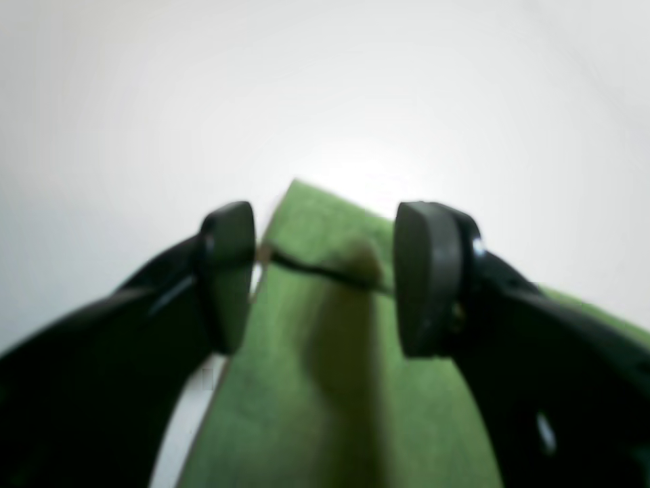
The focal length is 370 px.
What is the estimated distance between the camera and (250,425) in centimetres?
12.3

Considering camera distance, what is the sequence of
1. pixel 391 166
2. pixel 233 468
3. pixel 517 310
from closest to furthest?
pixel 517 310 < pixel 233 468 < pixel 391 166

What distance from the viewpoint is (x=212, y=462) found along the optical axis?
11.8 cm

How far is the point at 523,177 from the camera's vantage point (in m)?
0.175

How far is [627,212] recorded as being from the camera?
18.0 cm

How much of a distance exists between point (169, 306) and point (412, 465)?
0.104 meters

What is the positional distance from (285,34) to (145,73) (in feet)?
0.218

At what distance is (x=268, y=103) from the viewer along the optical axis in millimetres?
163

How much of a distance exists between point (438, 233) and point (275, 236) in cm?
7.6

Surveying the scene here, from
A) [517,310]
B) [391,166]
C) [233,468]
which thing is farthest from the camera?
[391,166]

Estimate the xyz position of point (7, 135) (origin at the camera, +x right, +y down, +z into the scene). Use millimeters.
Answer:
(-120, -41, 139)

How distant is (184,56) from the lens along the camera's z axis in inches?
6.42

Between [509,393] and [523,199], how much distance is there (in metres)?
0.124

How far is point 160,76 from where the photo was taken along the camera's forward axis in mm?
158

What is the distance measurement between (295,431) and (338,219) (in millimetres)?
80

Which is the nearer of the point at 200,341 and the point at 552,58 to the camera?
the point at 200,341

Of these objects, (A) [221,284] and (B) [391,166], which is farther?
(B) [391,166]

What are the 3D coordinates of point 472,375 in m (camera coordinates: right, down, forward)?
(0.034, 0.031, 0.084)

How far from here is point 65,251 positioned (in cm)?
12.9

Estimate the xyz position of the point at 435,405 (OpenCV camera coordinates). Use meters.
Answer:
(0.041, 0.060, 0.135)

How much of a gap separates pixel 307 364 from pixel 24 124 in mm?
141

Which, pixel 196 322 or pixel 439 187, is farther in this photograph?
pixel 439 187

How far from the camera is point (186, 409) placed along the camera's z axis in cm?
12.1
